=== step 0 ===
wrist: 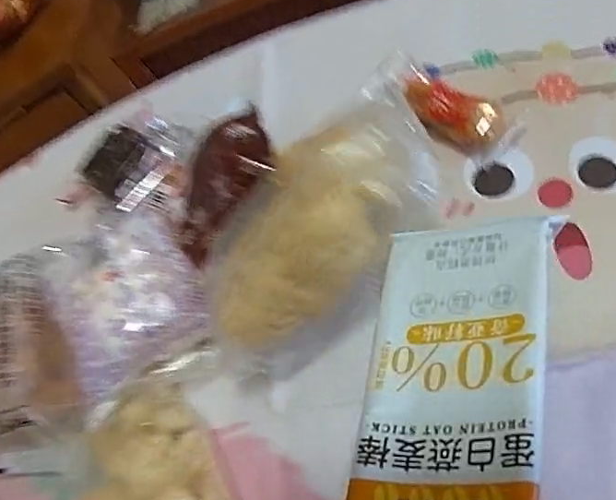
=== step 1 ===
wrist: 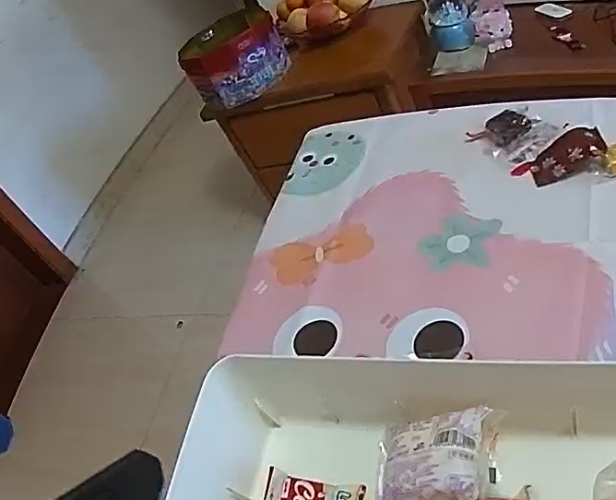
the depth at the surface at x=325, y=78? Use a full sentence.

The z-distance from the camera to the surface at x=325, y=78 is 124 cm.

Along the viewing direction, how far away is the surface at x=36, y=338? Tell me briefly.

The surface at x=36, y=338 sits 202 cm from the camera.

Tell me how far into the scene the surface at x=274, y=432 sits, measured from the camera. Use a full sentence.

In camera coordinates, the surface at x=274, y=432 has a depth of 43 cm.

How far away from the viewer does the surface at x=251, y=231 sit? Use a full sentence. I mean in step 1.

From the look of it, the surface at x=251, y=231 is 178 cm from the camera.

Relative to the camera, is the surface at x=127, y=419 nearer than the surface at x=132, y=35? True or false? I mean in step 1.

true

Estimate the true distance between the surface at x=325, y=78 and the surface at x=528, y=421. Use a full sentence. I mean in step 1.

The direct distance between the surface at x=325, y=78 and the surface at x=528, y=421 works out to 104 cm.

